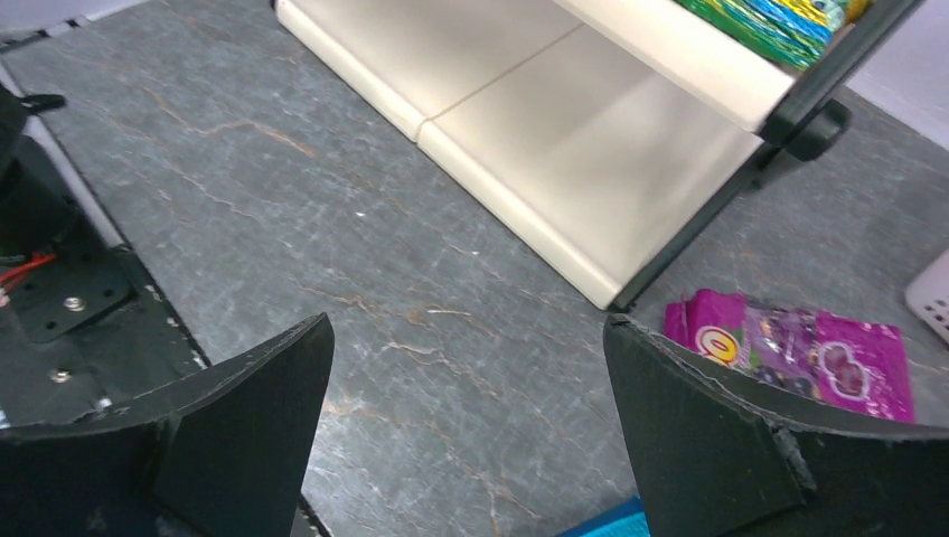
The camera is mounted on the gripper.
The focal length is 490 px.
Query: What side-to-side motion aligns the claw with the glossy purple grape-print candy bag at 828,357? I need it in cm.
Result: Right 25 cm.
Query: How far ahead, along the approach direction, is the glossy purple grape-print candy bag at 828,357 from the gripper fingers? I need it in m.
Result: 0.08 m.
